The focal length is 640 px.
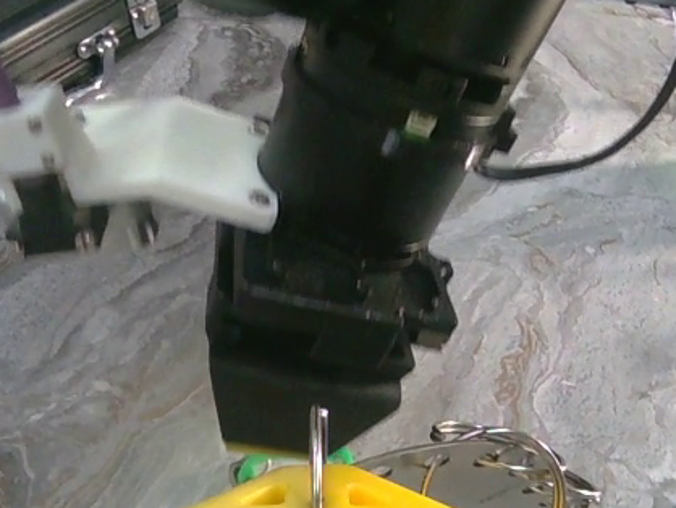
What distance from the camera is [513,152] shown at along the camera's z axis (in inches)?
16.44

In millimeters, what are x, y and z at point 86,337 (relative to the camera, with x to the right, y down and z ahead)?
(-127, 42, 312)

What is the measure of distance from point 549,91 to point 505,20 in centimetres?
34.9

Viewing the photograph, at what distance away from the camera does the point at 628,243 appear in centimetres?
36.2

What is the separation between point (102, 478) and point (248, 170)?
0.17 metres

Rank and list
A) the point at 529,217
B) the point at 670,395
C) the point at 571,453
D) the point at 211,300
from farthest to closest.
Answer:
the point at 529,217, the point at 670,395, the point at 571,453, the point at 211,300

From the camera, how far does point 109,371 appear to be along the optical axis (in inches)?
11.77

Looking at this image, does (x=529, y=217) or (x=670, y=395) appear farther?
(x=529, y=217)

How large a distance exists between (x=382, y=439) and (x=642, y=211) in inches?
8.53

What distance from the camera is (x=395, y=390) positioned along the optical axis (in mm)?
191

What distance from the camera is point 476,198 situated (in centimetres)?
38.7

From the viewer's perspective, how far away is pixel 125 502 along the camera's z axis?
25.6cm

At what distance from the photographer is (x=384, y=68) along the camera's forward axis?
148 millimetres

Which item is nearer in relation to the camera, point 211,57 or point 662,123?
point 662,123

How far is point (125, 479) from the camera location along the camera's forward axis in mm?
263

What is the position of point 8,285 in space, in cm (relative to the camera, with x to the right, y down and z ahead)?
(-17.9, 1.7, 33.5)

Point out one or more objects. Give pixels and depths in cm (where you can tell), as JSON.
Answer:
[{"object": "keyring", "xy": [321, 445]}, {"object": "metal plate", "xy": [474, 491], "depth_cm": 26.2}]

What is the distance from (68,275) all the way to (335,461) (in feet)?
0.60
